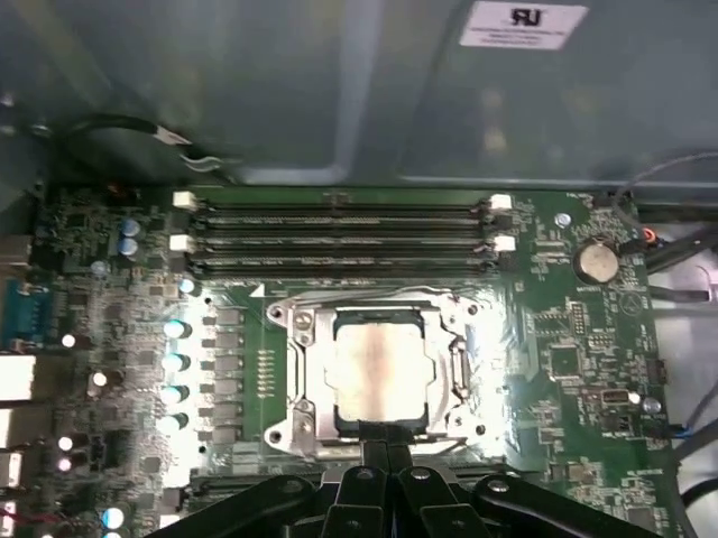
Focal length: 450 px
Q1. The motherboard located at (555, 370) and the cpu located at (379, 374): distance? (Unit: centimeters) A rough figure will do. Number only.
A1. 9

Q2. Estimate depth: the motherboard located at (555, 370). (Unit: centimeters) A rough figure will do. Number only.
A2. 22

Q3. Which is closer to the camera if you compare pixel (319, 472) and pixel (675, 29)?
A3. pixel (675, 29)

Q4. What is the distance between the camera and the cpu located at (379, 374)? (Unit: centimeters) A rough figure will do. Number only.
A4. 20

